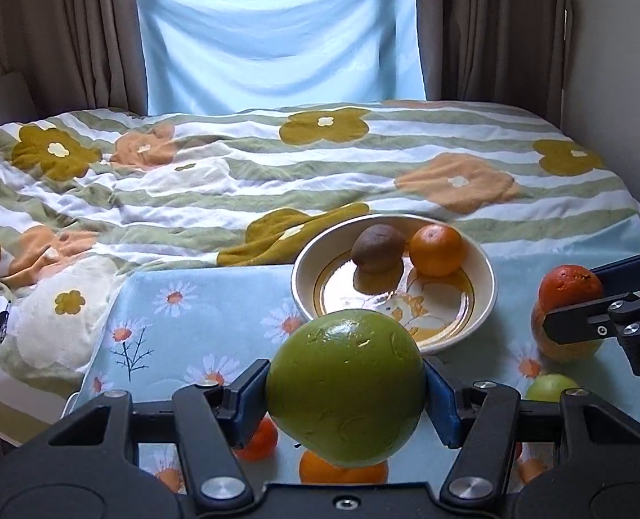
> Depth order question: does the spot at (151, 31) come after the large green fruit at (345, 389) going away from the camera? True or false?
True
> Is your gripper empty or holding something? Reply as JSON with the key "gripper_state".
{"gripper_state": "holding something"}
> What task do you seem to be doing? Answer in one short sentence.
I seem to be picking up fruit, perhaps to put it in the bowl.
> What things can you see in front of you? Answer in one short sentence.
I can see several fruits, a bowl, a light blue cloth with daisies, a flowered bedspread, curtains and another black gripper.
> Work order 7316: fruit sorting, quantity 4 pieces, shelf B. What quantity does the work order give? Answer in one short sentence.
The work order gives a quantity of 4 pieces.
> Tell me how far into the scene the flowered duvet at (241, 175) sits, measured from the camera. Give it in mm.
About 1022 millimeters
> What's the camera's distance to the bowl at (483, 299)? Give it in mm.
About 369 millimeters
